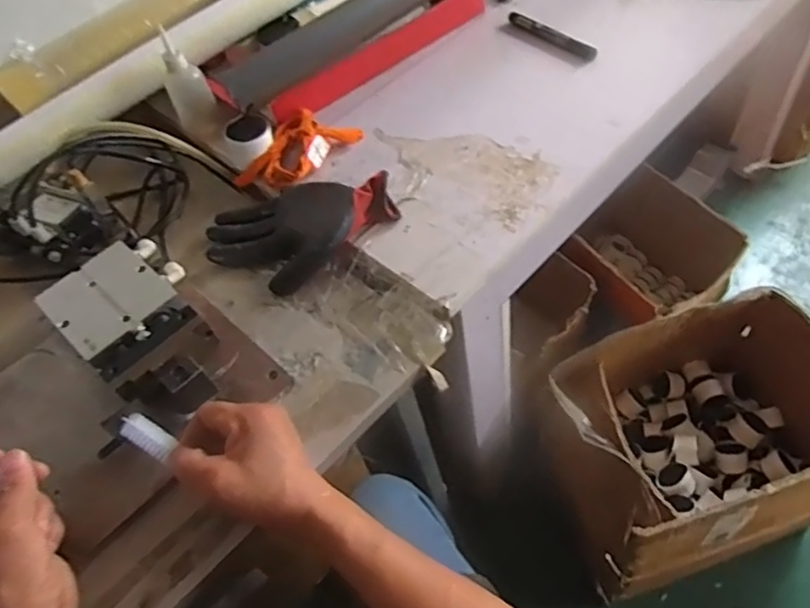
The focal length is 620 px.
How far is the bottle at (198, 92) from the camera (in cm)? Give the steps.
Opposite edges: (158, 29), (223, 125)
Real span ~ 13.7 cm
Apparent span = sqrt((223 - 158)**2 + (125 - 29)**2) = 116 px
Distance from the camera = focal length * real span / apparent span = 620 * 13.7 / 116 = 73.2 cm
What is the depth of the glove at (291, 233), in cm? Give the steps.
Opposite edges: (208, 259), (387, 191)
Real span ~ 19.9 cm
Apparent span = sqrt((387 - 208)**2 + (259 - 191)**2) = 191 px
Distance from the camera = focal length * real span / apparent span = 620 * 19.9 / 191 = 64.6 cm
